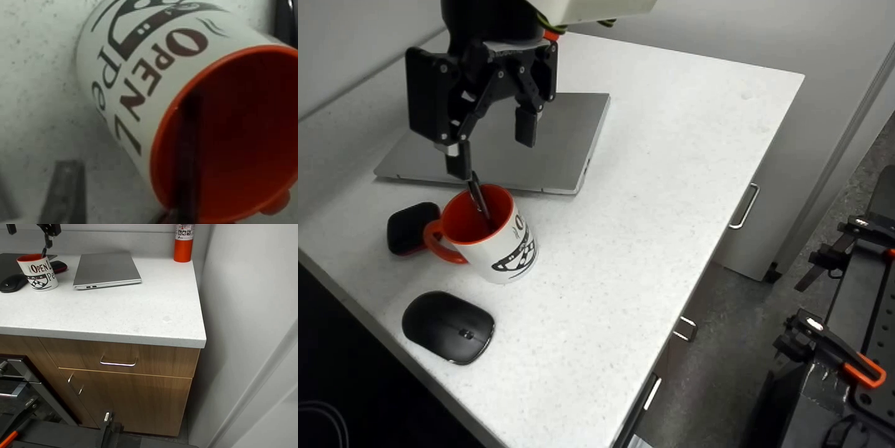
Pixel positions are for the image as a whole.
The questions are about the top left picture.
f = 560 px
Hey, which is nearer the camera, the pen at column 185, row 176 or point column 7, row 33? pen at column 185, row 176
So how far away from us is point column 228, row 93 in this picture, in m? 0.284
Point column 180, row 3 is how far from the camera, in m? 0.250
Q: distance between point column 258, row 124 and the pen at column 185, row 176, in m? 0.060
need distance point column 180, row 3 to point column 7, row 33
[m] 0.084
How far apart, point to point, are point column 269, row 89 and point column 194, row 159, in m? 0.054
